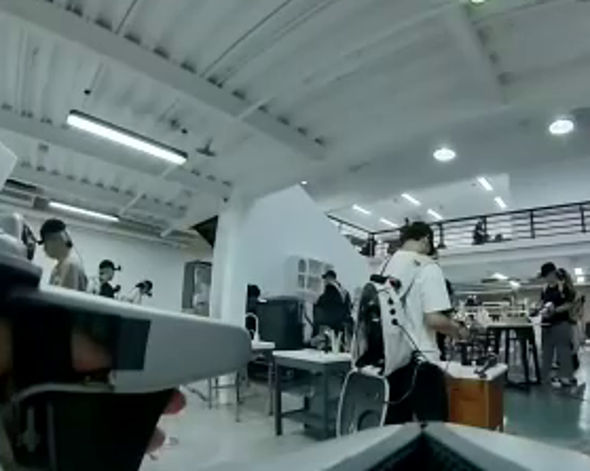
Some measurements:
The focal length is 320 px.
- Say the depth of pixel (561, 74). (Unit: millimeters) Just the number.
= 1639
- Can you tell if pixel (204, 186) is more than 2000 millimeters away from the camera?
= yep
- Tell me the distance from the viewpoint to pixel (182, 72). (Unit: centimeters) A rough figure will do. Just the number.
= 254
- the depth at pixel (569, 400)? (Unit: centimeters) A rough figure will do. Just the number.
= 190
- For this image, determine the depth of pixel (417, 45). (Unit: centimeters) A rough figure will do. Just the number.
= 194
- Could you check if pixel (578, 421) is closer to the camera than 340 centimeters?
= yep
